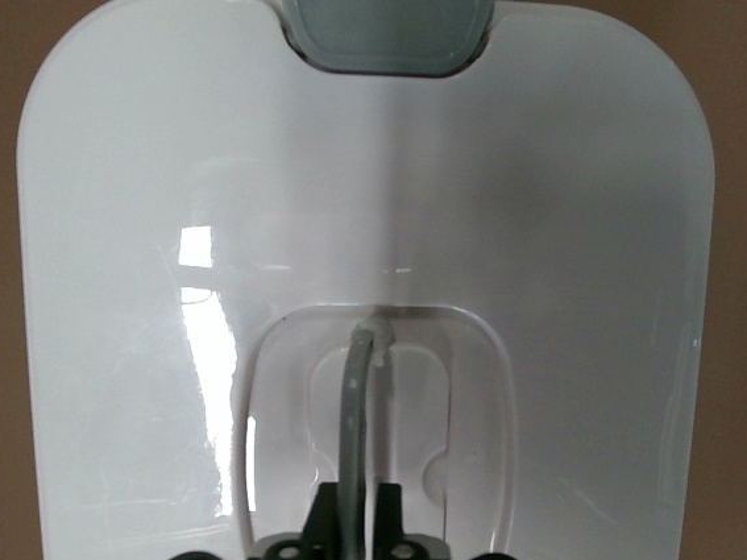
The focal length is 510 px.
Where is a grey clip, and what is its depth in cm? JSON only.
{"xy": [387, 33], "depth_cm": 17.5}
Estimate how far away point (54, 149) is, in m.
0.172
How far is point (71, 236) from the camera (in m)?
0.175
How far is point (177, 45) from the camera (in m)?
0.170
